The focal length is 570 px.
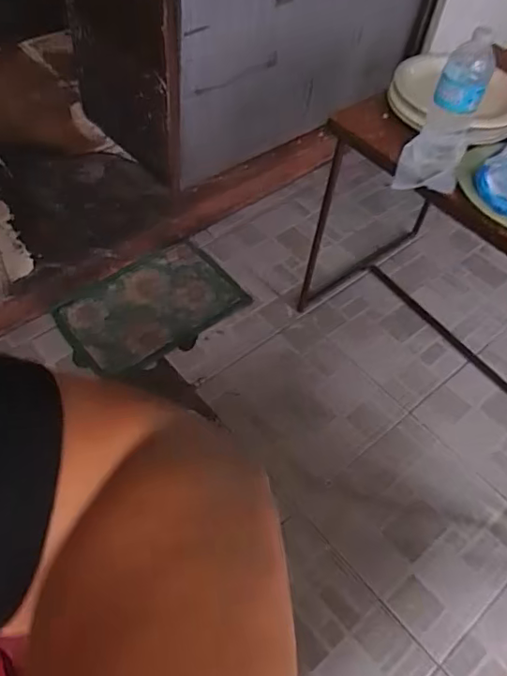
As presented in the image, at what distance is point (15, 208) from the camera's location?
1.69m

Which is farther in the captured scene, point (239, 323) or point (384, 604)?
point (239, 323)

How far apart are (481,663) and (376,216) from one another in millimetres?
1287

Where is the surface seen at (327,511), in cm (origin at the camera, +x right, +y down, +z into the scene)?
(16.4, 38.7, 132.1)

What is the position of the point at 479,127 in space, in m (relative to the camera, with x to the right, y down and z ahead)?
(0.422, -0.397, 1.079)

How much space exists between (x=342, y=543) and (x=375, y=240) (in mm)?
944

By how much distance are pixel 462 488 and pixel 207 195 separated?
3.607ft

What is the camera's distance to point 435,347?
1614 mm

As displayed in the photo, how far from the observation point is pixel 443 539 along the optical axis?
1305 mm

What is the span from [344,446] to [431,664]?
46.5 cm

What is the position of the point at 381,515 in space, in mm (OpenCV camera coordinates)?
(284, 393, 1320)

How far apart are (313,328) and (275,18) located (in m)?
0.85

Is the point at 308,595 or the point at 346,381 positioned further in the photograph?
the point at 346,381

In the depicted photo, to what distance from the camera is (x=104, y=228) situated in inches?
66.08

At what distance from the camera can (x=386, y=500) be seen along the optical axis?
1342mm

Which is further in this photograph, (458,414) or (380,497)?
(458,414)

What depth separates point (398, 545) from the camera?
128.4cm

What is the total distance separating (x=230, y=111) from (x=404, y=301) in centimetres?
75.6

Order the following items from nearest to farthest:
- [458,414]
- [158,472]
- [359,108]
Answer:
[158,472], [359,108], [458,414]

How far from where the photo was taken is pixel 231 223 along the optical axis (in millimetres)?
1834

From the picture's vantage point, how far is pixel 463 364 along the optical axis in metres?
1.59

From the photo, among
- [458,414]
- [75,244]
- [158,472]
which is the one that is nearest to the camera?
[158,472]

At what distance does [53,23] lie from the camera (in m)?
2.31
